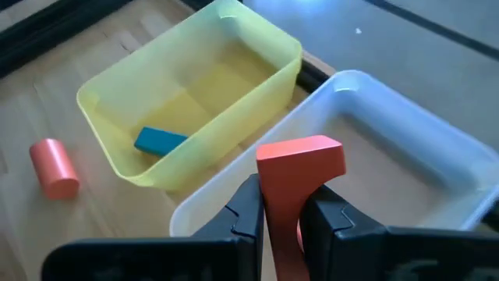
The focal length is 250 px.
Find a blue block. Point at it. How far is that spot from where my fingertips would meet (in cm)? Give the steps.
Where the fingertips would meet: at (278, 184), depth ≈ 10.9 cm
Blue block: at (157, 141), depth ≈ 25.8 cm
Ahead = object depth - fingertip depth = 25.8 - 10.9 = 14.9 cm
Right of the fingertips ≈ -10.9 cm
Down from the fingertips ≈ -1.9 cm
Straight-line distance = √(ahead² + right² + down²) = √(14.9² + (-10.9)² + (-1.9)²) = 18.6 cm
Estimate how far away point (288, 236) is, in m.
0.088
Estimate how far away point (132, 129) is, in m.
0.291
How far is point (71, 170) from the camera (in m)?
0.253
